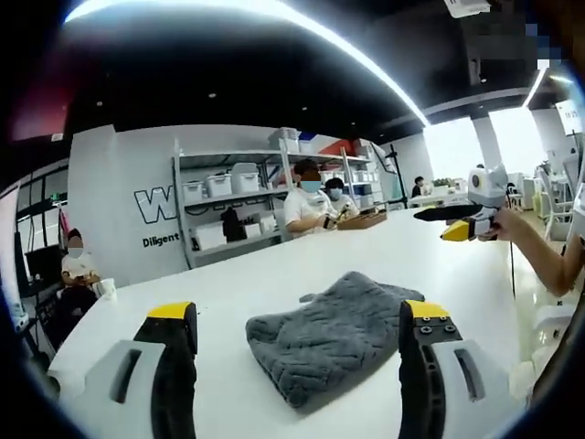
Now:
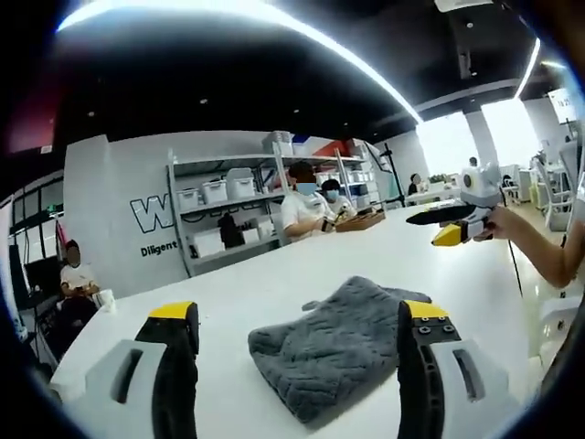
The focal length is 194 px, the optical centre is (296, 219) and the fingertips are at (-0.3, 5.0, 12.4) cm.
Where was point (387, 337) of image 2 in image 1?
[379, 330]
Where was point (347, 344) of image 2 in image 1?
[341, 334]
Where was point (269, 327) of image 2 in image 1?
[267, 315]
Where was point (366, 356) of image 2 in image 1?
[357, 346]
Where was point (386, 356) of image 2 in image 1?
[377, 347]
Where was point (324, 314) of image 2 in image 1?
[321, 306]
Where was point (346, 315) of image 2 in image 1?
[342, 307]
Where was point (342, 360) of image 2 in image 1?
[334, 349]
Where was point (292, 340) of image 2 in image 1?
[288, 329]
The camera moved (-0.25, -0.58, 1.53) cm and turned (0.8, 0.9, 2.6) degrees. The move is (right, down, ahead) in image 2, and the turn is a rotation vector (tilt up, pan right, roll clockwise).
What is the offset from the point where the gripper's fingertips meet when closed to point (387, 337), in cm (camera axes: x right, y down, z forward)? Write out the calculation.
In image 1: (379, 330)
Lens distortion: too large to triangulate
Estimated depth ≈ 19.1 cm
Right of the camera ≈ 11.5 cm
Down from the camera ≈ 15.0 cm
Offset = (right, down, depth) − fingertips = (11.5, 15.0, 19.1) − (-0.3, 5.0, 12.4) = (11.8, 10.0, 6.7) cm
Between the fingers? no
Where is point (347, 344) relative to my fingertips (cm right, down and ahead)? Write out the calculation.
In image 1: (341, 334)
Lens distortion: too large to triangulate
Estimated depth ≈ 20.0 cm
Right of the camera ≈ 6.5 cm
Down from the camera ≈ 15.7 cm
Offset = (right, down, depth) − fingertips = (6.5, 15.7, 20.0) − (-0.3, 5.0, 12.4) = (6.8, 10.7, 7.6) cm
Between the fingers? no
